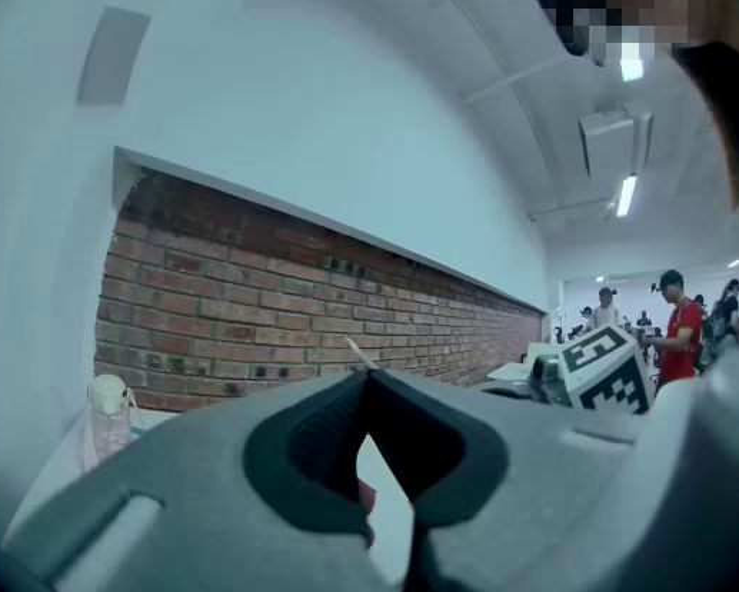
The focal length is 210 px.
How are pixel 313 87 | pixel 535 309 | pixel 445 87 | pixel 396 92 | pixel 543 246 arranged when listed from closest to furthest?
pixel 313 87, pixel 396 92, pixel 445 87, pixel 535 309, pixel 543 246

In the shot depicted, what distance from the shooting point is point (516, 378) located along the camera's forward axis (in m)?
1.535

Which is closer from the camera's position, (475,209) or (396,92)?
(396,92)

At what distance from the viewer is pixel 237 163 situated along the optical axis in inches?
17.94

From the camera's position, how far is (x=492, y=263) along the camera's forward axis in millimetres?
1588

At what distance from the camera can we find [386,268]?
3.319 feet

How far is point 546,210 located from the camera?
9.745ft

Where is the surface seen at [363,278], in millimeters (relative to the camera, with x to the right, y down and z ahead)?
(-25, -77, 926)

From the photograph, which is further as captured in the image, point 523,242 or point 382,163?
point 523,242

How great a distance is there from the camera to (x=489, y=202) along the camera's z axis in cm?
162.3

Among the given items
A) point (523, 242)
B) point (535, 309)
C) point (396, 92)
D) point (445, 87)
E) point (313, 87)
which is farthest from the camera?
point (535, 309)

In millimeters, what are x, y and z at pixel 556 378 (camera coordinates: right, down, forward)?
(170, 81, 158)

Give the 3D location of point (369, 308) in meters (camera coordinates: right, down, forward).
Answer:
(0.000, 0.054, 0.950)

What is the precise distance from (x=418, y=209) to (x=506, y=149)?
93.30 inches

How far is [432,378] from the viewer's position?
126.6cm

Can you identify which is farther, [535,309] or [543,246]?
[543,246]

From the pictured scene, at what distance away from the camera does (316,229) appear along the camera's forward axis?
778mm

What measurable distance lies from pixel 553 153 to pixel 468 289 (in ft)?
8.867

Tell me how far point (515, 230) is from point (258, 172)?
269.1 centimetres

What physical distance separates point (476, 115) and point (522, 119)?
0.535 m

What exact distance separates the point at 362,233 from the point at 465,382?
56.66 inches

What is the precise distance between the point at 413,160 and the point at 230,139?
820 mm

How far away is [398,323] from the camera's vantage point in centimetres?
106.3
